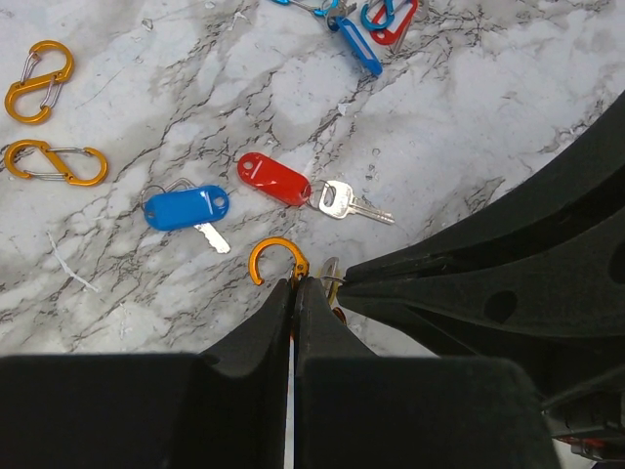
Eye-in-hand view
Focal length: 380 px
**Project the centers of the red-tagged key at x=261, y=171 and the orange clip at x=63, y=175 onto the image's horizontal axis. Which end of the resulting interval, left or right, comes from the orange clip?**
left

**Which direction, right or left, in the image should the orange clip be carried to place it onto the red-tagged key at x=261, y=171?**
right

